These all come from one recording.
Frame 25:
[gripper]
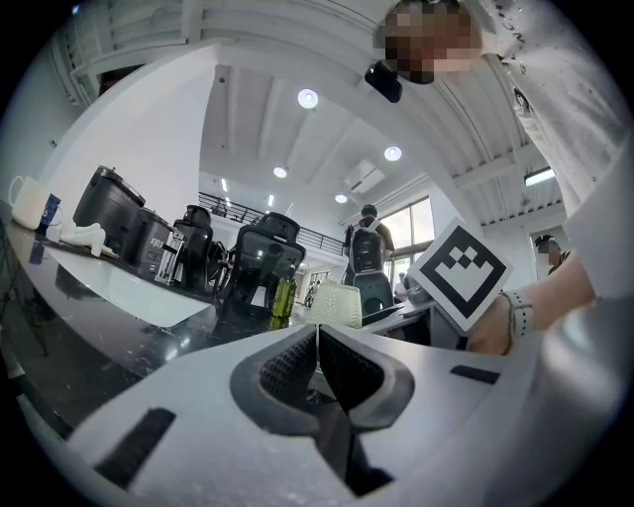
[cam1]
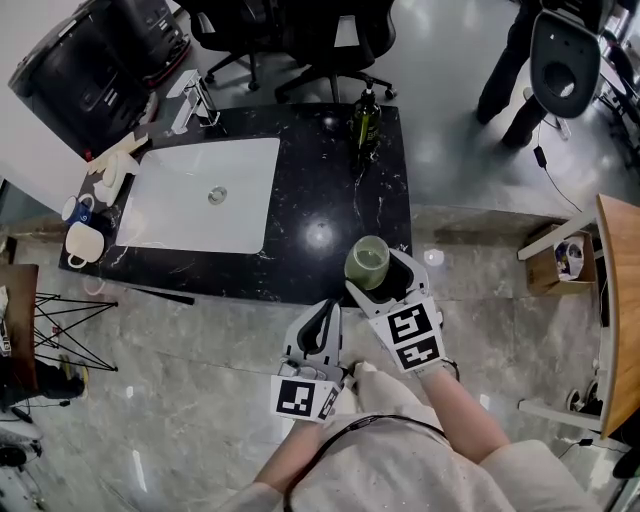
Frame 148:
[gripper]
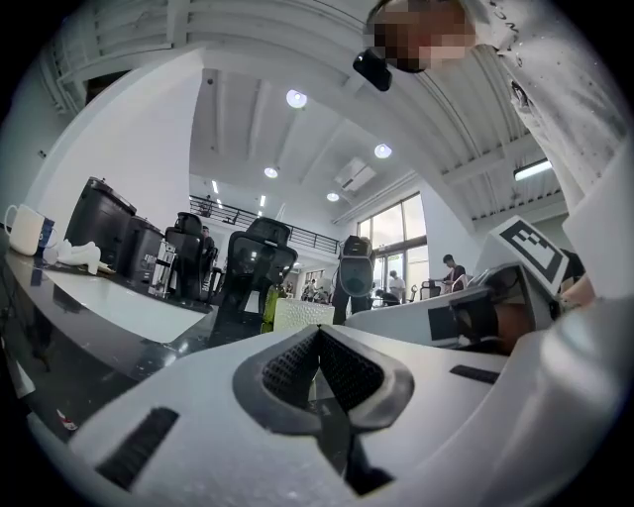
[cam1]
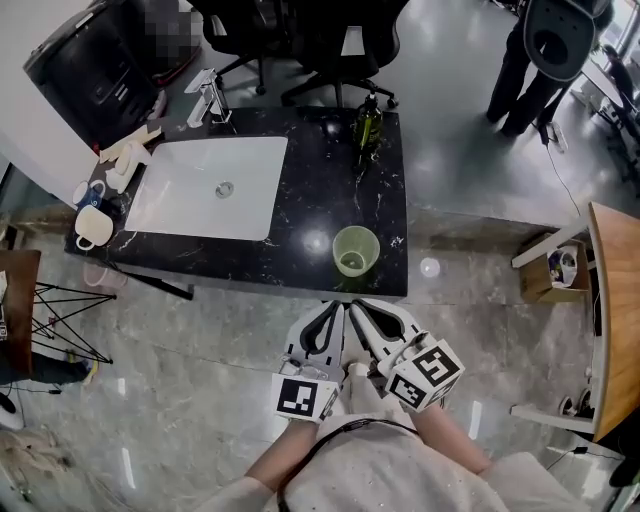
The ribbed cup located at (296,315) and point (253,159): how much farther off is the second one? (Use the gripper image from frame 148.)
about 4881 millimeters

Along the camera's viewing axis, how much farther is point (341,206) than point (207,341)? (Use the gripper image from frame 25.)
about 6136 millimeters

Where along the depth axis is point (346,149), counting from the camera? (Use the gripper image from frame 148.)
about 4493 millimeters

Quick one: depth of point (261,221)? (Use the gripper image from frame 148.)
about 1003 millimeters

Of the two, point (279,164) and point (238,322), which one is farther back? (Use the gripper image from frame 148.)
point (279,164)

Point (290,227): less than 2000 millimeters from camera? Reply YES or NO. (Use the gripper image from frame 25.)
YES

